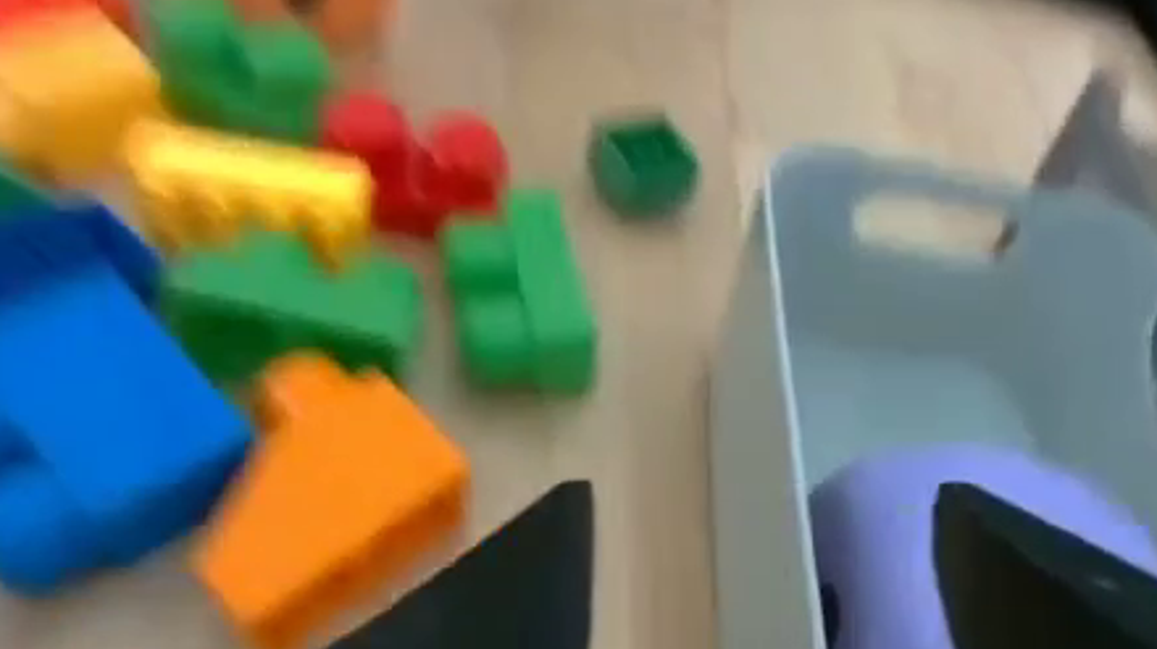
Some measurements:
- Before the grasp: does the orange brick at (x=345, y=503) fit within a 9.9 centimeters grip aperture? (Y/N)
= Y
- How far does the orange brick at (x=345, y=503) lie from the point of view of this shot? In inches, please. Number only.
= 7.9
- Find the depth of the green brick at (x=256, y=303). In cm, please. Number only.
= 22.6
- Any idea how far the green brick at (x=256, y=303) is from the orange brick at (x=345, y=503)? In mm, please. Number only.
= 66
